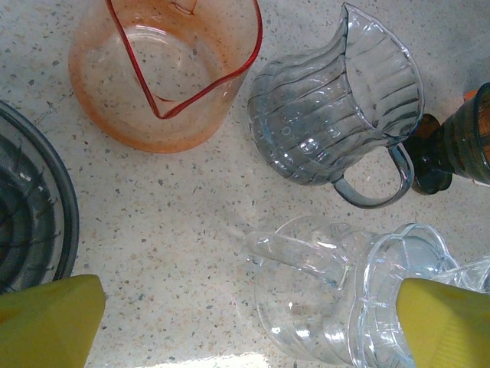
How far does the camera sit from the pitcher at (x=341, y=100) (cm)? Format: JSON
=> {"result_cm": 17.1}
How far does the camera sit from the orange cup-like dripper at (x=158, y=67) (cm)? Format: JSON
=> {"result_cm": 21.4}
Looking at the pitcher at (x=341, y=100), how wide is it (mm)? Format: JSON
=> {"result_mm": 118}
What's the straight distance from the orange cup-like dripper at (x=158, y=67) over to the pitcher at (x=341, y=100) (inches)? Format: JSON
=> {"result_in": 5.1}
